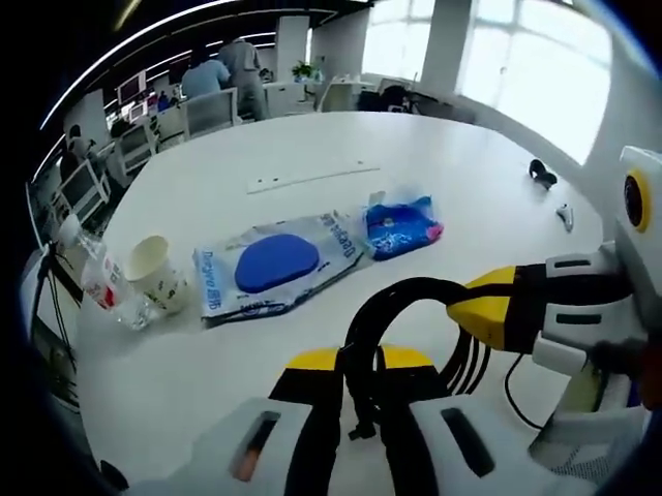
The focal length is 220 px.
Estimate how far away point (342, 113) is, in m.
0.856
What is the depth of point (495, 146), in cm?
89.5
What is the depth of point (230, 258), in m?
0.258
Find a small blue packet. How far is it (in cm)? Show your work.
Position in the image: (401, 227)
Edge pixels: (396, 203), (410, 251)
Span in pixels = sqrt((410 - 396)^2 + (251 - 203)^2) = 50 px
Physical span: about 7.5 cm
Depth = focal length * physical span / span in pixels = 220 * 7.5 / 50 = 33.0 cm
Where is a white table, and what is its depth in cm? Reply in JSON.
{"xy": [310, 146], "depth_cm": 54.1}
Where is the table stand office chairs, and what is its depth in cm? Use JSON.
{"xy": [207, 109], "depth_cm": 107.2}
